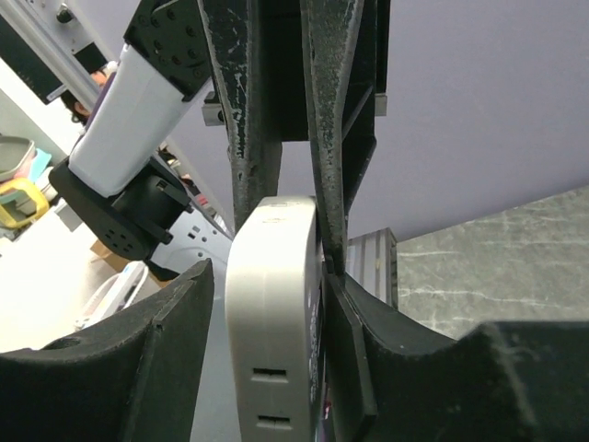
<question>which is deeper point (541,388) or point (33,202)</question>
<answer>Point (33,202).</answer>
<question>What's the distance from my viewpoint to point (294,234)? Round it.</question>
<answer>~9 centimetres.</answer>
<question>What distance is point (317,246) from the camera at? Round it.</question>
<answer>~10 centimetres.</answer>
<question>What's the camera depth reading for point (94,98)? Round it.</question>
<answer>~65 centimetres.</answer>
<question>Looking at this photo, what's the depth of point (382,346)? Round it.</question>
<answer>~7 centimetres.</answer>
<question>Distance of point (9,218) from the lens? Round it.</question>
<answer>~275 centimetres.</answer>
